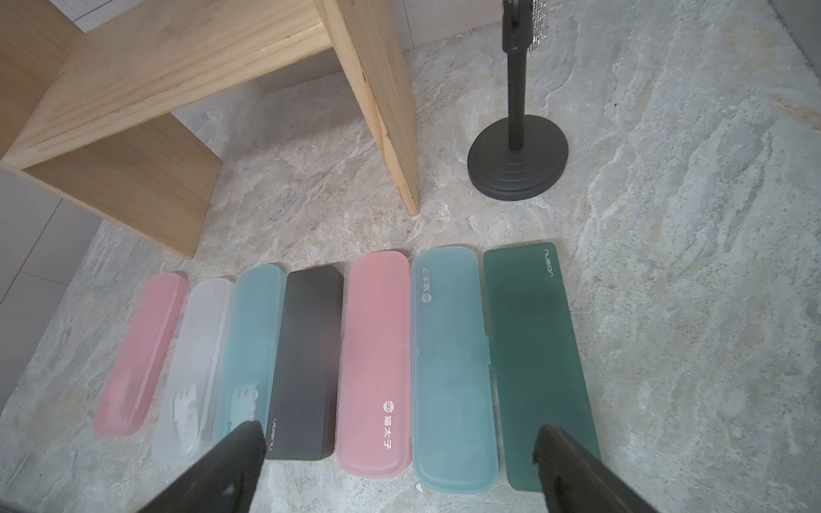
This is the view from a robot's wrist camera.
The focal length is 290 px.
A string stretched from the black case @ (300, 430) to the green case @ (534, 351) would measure 24.2 cm.
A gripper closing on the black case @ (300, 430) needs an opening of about 7.7 cm.
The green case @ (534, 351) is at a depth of 25.7 cm.
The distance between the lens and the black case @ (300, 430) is 29.8 cm.
